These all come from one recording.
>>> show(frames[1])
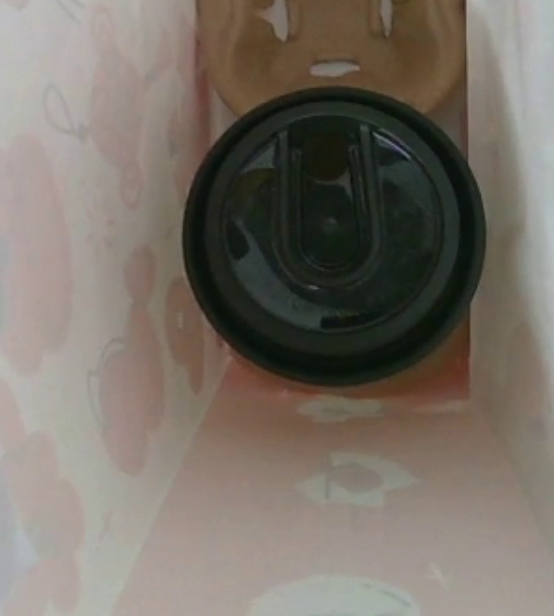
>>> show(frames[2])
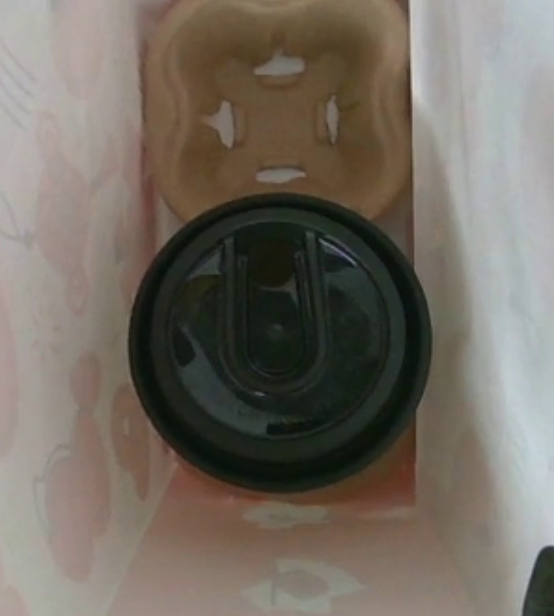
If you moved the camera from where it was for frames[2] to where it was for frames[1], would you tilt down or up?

down

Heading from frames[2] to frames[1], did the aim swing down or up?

down

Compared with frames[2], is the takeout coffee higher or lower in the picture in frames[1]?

higher

